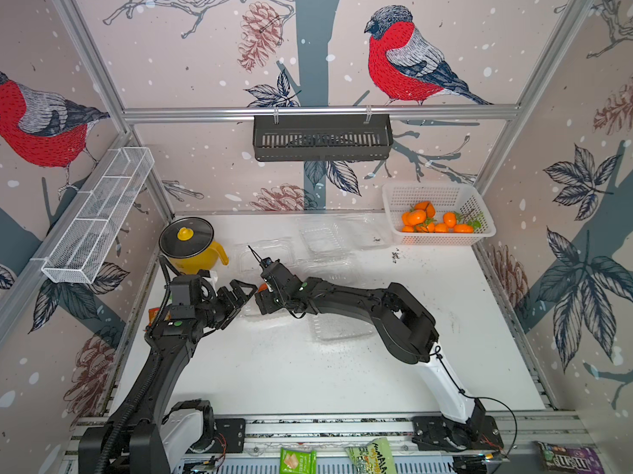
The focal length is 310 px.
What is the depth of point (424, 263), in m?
1.074
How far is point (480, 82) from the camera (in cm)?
90.4
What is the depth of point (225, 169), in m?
1.131
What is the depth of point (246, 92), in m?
0.927
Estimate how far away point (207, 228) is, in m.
1.035
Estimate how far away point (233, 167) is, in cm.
112.9
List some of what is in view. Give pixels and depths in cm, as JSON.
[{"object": "reddish orange right container", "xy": [428, 206], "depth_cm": 114.3}, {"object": "black hanging wire basket", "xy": [361, 136], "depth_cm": 95.6}]
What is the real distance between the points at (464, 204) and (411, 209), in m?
0.217
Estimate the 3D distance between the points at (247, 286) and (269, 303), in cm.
10.3
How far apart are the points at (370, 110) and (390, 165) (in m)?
0.268
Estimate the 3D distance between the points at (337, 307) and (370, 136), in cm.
56.9
